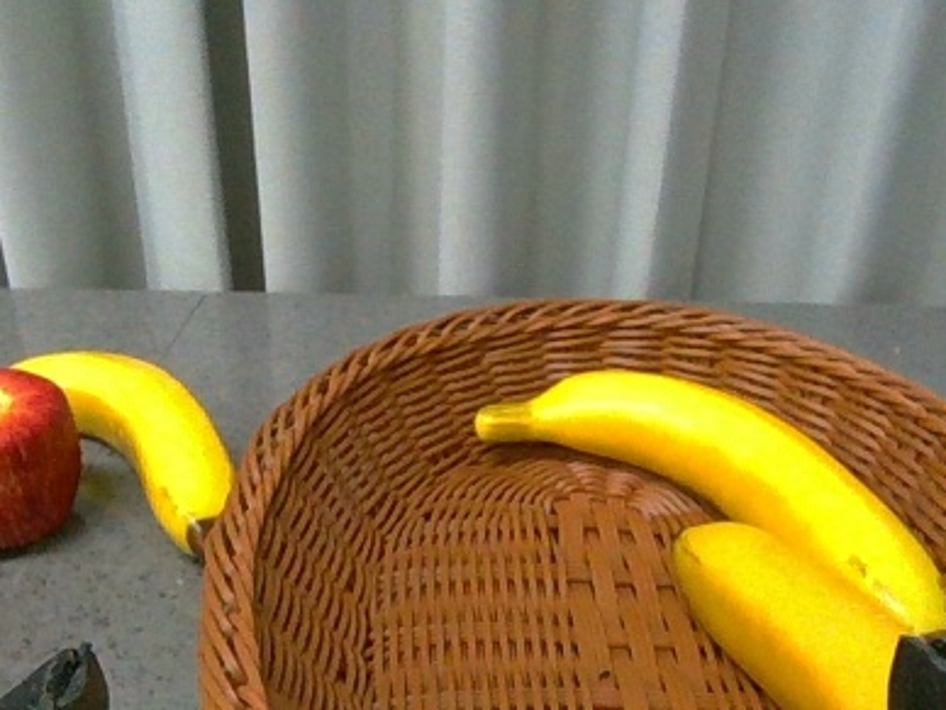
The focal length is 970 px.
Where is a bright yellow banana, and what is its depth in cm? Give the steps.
Position in the image: (130, 401)
Endpoints: (120, 451), (187, 391)
Apparent size = √((187 − 120)² + (451 − 391)²) = 90 px
Real size ≈ 3.8 cm
Distance = focal length × real size / apparent size = 970 × 3.8 / 90 = 41.0 cm
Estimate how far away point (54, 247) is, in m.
0.647
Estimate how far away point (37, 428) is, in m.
0.376
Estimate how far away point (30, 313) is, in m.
0.607
